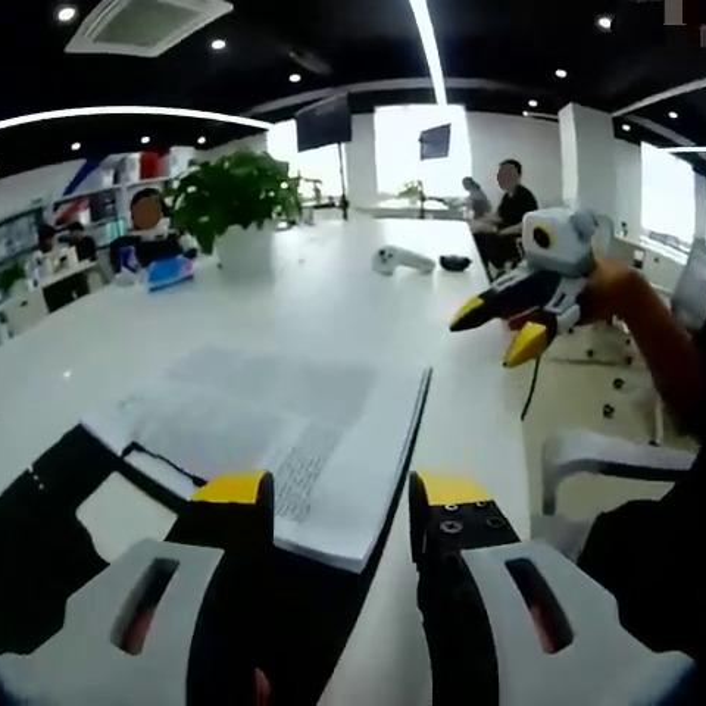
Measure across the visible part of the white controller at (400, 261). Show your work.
True size ≈ 13.0 cm
Edge pixels: (372, 261), (433, 261)
Size in the image = 433 - 372 = 61 px
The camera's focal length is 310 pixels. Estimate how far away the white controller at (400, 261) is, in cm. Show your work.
Distance = focal length · true size / size in the image = 310 · 13.0 / 61 = 66.1 cm
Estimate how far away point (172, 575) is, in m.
0.05
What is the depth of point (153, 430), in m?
0.23
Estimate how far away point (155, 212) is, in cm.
143.9
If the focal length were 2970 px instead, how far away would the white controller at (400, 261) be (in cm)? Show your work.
Distance = focal length · true size / size in the image = 2970 · 13.0 / 61 = 633.0 cm
